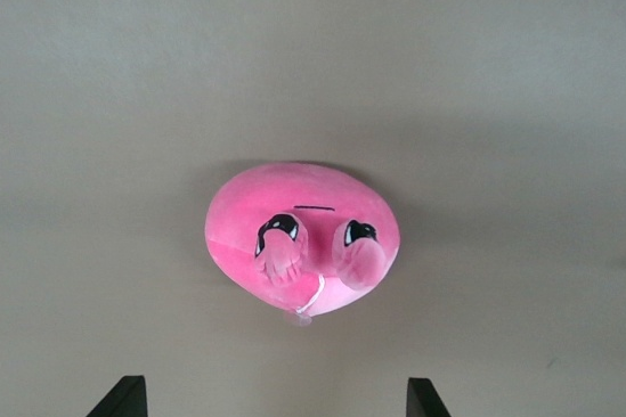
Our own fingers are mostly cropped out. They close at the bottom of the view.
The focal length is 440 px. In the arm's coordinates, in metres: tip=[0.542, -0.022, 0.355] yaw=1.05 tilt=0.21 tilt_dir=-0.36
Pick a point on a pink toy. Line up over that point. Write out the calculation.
Pink toy: pixel (302, 235)
Going straight down, the gripper lands at: (282, 256)
Gap right in the image: about 0.016 m
Gap up in the image: about 0.009 m
Image right, in the arm's axes = (cos(yaw), sin(yaw)) = (cos(1.05), sin(1.05)) = (0.498, 0.867)
Image up, in the arm's axes = (-sin(yaw), cos(yaw)) = (-0.867, 0.498)
Move = gap right * image right + gap up * image up = 0.016 * (0.498, 0.867) + 0.009 * (-0.867, 0.498) = (0.000, 0.018) m
Goal = tip + move = (0.542, -0.022) + (0.000, 0.018) = (0.542, -0.004) m
Distance to move = sqrt(0.000^2 + 0.018^2) = 0.018 m
Already lined up (within 0.02 m)? 0.018 < 0.02, so yes
